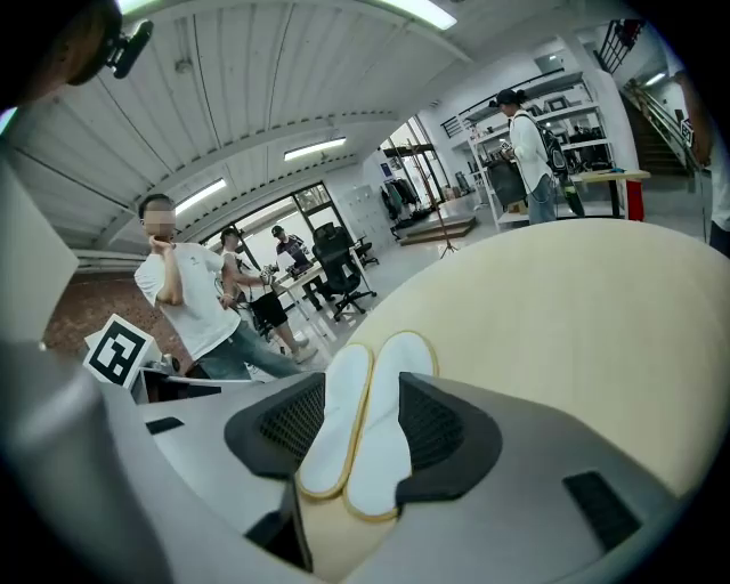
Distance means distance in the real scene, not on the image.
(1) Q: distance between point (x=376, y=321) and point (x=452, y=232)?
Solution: 3.35 m
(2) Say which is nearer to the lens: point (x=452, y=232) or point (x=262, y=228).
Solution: point (x=452, y=232)
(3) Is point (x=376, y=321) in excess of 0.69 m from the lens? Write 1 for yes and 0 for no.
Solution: 0
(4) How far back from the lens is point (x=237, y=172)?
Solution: 2.37 m
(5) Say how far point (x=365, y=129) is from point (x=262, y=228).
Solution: 3.37 m
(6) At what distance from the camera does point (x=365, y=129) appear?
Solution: 3.02 m
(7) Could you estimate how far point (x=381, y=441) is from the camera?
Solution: 0.17 m
